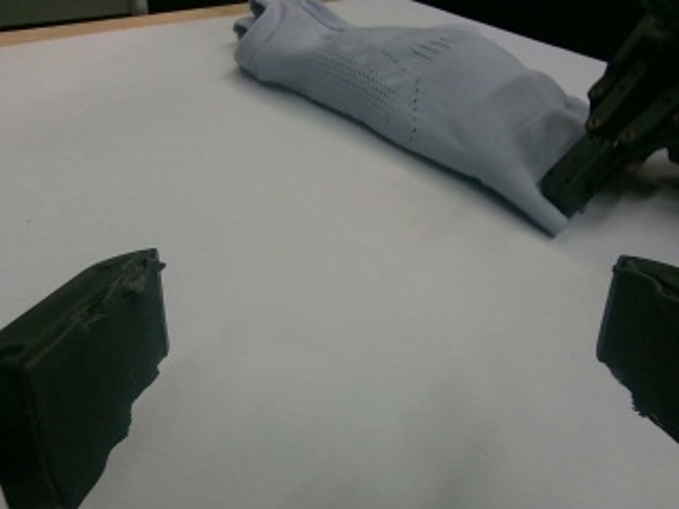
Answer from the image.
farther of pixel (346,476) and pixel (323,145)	pixel (323,145)
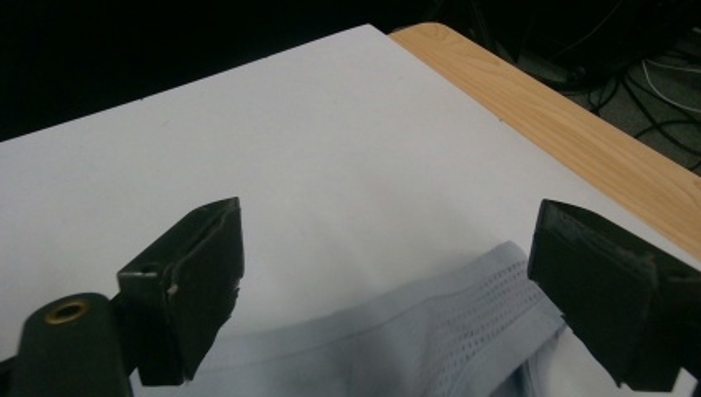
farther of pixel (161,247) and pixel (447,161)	pixel (447,161)
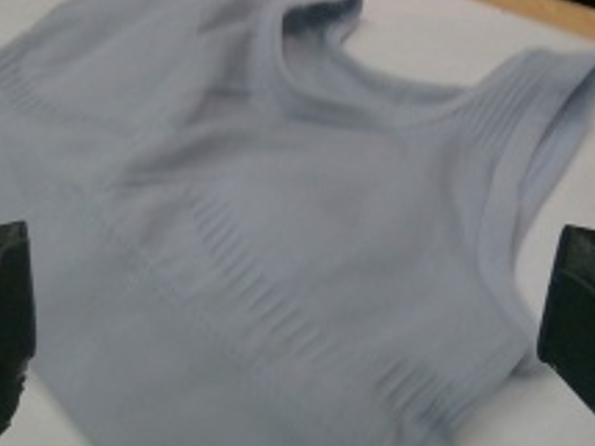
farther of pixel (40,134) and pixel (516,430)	pixel (40,134)
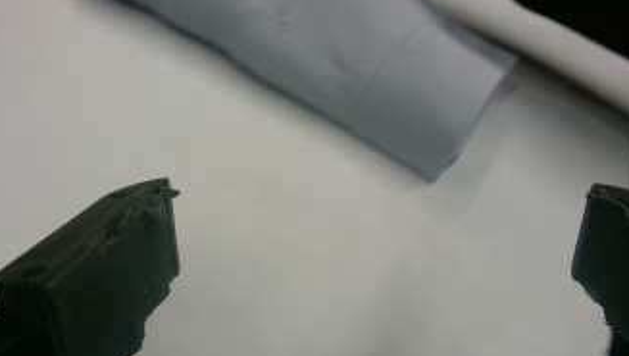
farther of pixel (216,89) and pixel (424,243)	pixel (216,89)
